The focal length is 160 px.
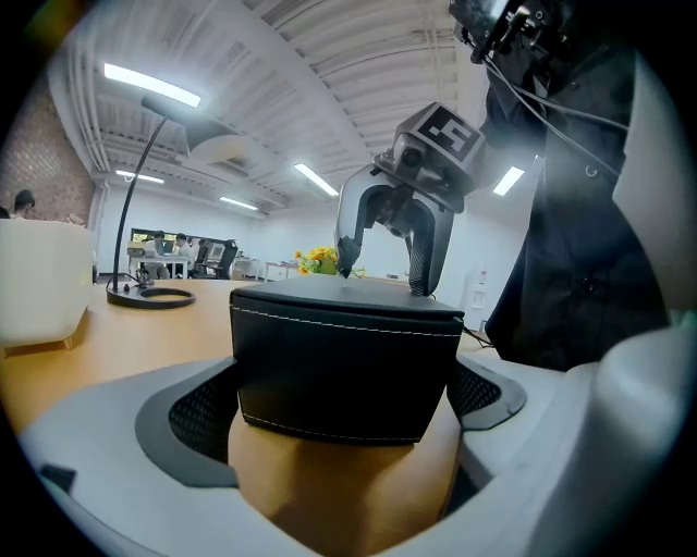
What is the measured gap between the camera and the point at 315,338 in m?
0.086

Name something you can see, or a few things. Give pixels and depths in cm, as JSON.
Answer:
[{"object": "box", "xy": [344, 364], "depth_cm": 8.4}]

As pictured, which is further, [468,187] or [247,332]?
[468,187]

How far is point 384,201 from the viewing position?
5.82 inches

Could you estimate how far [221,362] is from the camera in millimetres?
80

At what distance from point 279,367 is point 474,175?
0.210m

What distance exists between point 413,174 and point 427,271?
81 millimetres

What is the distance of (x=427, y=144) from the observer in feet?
0.333

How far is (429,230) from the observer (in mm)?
129

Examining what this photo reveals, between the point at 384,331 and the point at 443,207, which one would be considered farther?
the point at 443,207

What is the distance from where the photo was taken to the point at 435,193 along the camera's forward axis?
124mm

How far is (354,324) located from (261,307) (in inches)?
1.98

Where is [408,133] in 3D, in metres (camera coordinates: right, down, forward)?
(0.046, -0.112, 0.100)

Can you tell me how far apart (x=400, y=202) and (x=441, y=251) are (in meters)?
0.059

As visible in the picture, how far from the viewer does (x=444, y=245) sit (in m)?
0.126

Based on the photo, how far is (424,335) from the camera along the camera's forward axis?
82 millimetres

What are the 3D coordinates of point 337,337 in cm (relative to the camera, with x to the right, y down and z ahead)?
(-0.7, 3.3, 8.6)
